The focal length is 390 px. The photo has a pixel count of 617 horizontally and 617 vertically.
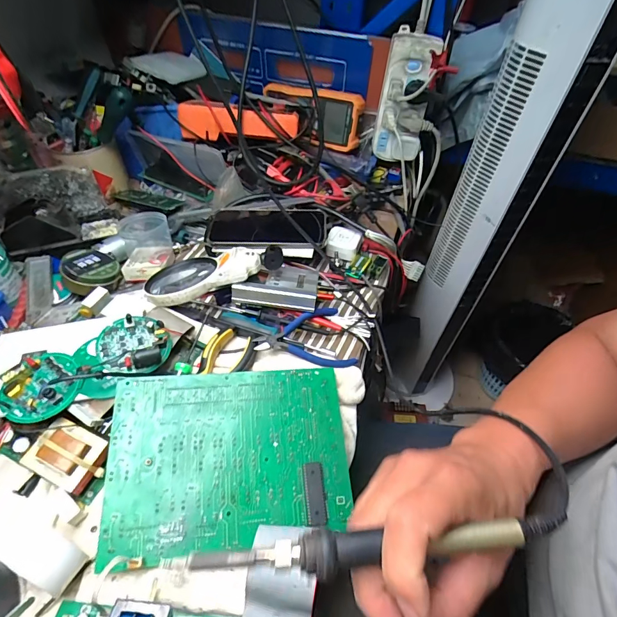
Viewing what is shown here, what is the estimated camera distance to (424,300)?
0.909m

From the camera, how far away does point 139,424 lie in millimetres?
361

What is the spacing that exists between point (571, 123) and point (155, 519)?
0.692 metres

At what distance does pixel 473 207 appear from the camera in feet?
2.379

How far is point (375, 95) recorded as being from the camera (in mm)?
685

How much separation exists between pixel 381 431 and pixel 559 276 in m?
1.051

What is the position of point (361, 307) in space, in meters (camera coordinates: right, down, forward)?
(0.071, -0.001, 0.518)

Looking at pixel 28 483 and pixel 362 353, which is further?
pixel 362 353

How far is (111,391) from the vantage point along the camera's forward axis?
0.377m

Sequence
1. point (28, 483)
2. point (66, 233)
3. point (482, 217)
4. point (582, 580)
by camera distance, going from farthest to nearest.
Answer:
point (482, 217) → point (66, 233) → point (28, 483) → point (582, 580)

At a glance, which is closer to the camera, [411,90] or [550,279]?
[411,90]

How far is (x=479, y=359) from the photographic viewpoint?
1.188 m

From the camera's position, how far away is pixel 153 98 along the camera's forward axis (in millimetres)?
589

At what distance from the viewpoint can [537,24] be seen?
1.696 feet

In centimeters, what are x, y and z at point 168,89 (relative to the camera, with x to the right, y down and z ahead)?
(-22.7, -35.4, 62.6)

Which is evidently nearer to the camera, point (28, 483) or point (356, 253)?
point (28, 483)

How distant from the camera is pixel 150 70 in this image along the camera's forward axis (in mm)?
604

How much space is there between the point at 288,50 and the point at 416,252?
646 mm

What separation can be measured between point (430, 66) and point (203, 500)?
2.088 ft

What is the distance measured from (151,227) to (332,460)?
1.302 ft

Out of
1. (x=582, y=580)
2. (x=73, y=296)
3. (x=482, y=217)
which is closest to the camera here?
(x=582, y=580)

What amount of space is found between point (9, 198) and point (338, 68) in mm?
528

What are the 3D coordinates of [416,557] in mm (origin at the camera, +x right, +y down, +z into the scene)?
(50, 115, 178)
